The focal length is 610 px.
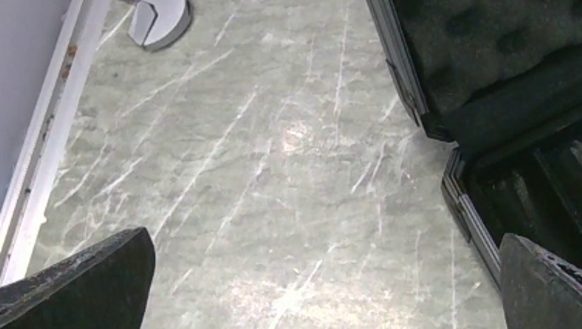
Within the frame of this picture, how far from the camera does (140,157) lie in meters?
0.446

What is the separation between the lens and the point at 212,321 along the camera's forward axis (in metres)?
0.400

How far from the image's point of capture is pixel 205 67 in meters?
0.458

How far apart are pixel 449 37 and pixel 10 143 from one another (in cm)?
34.8

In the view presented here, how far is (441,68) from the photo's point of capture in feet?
1.107

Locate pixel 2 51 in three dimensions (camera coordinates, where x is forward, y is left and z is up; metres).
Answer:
(0.469, 0.211, 0.083)

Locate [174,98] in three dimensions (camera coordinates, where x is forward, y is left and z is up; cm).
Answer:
(45.6, 8.3, 4.8)

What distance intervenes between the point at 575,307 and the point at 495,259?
0.826ft

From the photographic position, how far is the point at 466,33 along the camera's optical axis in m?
0.332

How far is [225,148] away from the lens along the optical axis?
43.5 cm

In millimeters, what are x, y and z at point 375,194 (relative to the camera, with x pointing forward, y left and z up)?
(404, -57, -20)

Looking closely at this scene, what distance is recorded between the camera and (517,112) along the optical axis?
34.2 cm

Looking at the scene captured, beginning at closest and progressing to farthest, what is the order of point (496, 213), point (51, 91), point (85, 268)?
point (85, 268) < point (496, 213) < point (51, 91)

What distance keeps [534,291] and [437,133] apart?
0.235m

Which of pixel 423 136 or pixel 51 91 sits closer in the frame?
pixel 423 136

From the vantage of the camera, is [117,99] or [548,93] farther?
[117,99]

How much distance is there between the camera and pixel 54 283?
0.109 m

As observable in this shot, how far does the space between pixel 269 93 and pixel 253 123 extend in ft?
0.081

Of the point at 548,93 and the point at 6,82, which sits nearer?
the point at 548,93

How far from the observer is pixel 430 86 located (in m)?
0.341

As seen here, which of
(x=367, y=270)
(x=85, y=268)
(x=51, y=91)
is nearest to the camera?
(x=85, y=268)

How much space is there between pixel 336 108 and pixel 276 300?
0.138 m

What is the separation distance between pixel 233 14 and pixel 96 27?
111 mm
